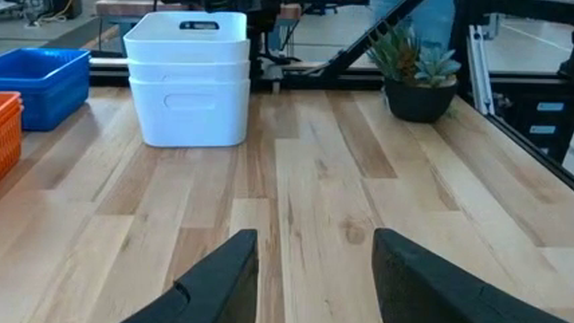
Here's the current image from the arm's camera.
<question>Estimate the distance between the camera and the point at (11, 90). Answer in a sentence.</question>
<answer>The camera is 51.6 cm from the point at (11, 90).</answer>
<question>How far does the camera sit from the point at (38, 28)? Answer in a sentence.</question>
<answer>The depth is 419.1 cm.</answer>
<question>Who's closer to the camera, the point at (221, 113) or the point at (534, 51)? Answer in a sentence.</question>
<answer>That would be the point at (221, 113).</answer>
